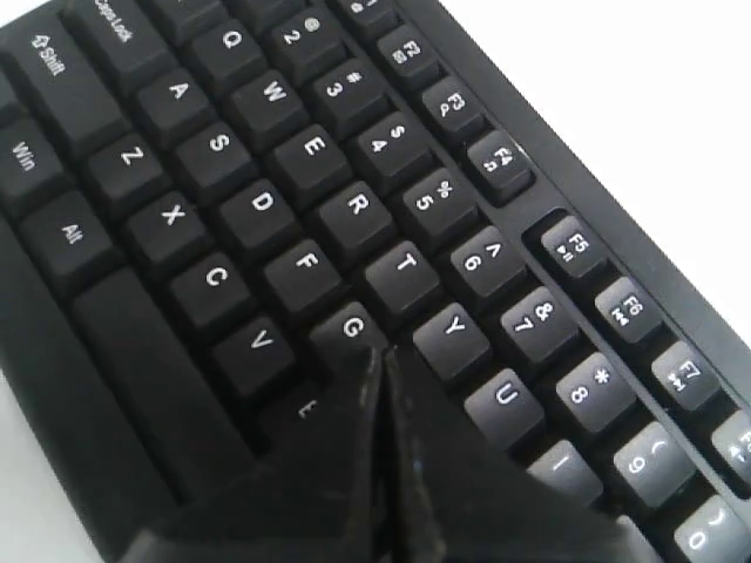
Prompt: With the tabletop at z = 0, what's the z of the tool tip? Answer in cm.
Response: I'd estimate 2.8 centimeters.

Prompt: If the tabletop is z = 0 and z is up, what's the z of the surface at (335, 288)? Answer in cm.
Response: Its height is 1.9 centimeters.

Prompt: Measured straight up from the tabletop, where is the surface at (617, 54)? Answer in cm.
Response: It's 0.0 centimeters up.

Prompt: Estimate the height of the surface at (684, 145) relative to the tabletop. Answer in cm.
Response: It's 0.0 centimeters up.

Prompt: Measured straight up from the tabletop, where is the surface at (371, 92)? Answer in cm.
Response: It's 2.0 centimeters up.

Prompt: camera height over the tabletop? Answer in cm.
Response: It's 15.2 centimeters up.

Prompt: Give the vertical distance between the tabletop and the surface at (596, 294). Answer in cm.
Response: It's 2.0 centimeters up.

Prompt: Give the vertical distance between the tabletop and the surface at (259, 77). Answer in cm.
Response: Its height is 1.9 centimeters.

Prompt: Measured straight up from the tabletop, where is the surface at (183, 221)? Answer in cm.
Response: Its height is 1.8 centimeters.

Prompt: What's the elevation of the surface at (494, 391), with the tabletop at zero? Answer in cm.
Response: It's 2.0 centimeters up.

